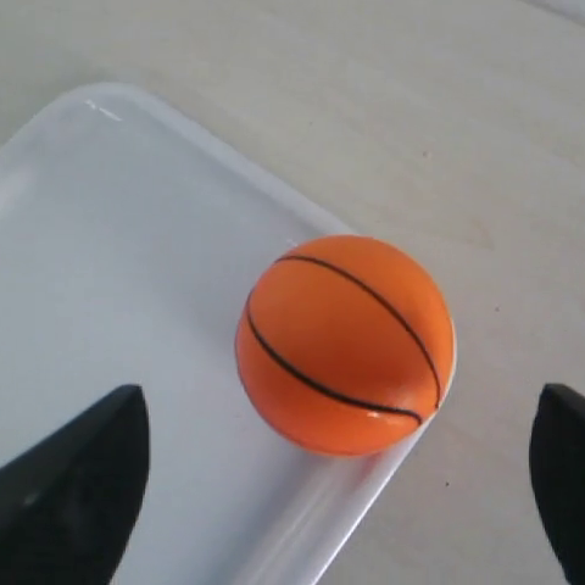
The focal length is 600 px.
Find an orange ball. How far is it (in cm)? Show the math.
Position in the image: (345, 345)
Endpoints: (268, 268), (423, 423)
Apparent size = √((423 - 268)² + (423 - 268)²) = 219 px
True size ≈ 5.7 cm
Distance from the camera = focal length × true size / apparent size = 600 × 5.7 / 219 = 15.6 cm
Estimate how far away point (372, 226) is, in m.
0.223
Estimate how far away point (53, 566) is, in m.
0.083
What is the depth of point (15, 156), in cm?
25.1
